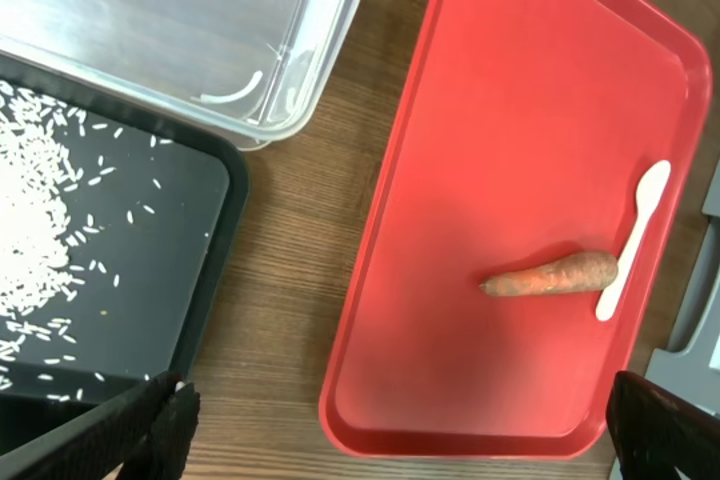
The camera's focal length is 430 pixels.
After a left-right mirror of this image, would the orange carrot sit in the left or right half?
Left.
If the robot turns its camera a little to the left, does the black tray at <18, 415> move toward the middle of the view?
Yes.
